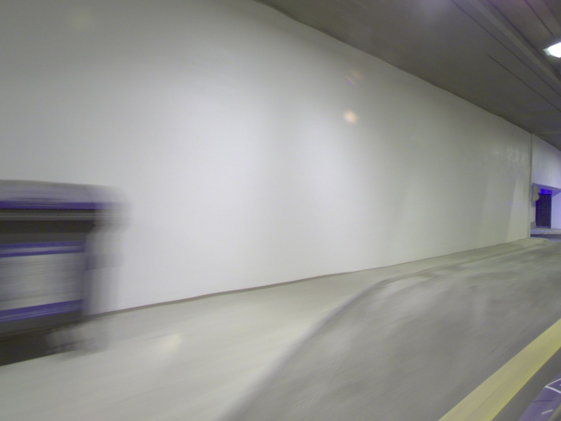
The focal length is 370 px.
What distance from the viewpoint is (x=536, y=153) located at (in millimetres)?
16629

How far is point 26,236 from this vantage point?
2.82m

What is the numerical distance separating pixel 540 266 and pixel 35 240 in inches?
415

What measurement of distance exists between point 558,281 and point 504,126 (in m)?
7.54

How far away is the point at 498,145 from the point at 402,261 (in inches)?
281

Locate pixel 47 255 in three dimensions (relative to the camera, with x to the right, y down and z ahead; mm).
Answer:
(-1917, 351, 2950)

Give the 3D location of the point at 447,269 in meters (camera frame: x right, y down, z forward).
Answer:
(3.73, 1.26, 8.65)

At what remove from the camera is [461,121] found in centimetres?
1097

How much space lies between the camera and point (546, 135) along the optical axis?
17575 mm

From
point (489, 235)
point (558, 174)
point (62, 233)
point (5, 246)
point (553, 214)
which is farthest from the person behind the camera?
point (553, 214)

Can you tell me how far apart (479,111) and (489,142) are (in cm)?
128

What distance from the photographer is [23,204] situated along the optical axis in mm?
2798

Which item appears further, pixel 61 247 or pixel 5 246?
pixel 61 247

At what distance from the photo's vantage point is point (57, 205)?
2.96m

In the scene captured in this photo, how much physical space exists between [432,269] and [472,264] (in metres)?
1.50

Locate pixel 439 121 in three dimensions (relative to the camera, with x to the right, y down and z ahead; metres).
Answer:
(4.15, -2.24, 10.00)

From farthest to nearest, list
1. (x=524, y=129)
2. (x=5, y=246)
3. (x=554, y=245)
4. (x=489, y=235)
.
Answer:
(x=524, y=129), (x=554, y=245), (x=489, y=235), (x=5, y=246)

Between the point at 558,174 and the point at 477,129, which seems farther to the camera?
the point at 558,174

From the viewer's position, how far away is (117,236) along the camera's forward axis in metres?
4.39

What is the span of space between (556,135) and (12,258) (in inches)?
831

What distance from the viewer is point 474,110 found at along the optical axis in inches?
458

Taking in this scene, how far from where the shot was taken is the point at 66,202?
3.01m

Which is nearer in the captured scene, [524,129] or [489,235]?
[489,235]
